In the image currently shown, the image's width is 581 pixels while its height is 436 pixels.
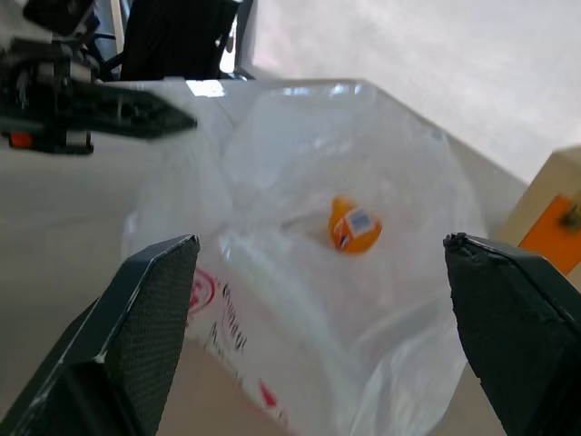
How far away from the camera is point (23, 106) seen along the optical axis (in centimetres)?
19.6

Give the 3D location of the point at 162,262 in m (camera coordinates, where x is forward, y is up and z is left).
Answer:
(0.077, -0.010, 0.027)

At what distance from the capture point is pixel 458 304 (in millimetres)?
92

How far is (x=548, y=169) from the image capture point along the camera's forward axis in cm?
33.6

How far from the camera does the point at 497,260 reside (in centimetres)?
7.5

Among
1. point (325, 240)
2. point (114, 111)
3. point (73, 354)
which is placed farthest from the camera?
point (325, 240)

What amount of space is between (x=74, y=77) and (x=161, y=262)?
186 millimetres

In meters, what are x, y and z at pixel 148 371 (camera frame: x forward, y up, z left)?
(0.068, -0.030, 0.026)

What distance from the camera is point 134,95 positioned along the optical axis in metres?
0.22

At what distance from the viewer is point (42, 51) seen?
0.637ft

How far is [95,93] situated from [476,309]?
0.733 feet

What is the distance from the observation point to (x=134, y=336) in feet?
0.21

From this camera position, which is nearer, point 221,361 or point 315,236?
point 221,361

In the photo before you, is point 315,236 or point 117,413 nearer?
point 117,413

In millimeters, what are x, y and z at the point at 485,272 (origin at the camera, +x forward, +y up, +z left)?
(79, -12, -45)

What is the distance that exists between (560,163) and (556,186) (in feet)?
0.07

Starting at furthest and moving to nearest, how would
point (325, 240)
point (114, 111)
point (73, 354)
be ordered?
point (325, 240) → point (114, 111) → point (73, 354)

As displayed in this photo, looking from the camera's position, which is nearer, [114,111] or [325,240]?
[114,111]

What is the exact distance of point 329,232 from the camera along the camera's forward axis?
368 mm

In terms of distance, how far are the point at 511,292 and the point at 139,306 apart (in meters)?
0.07

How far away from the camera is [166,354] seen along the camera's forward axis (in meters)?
0.08
